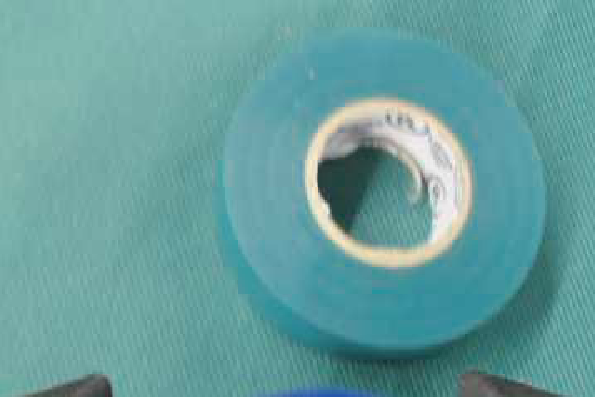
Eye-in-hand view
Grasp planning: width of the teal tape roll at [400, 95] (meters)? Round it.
0.07
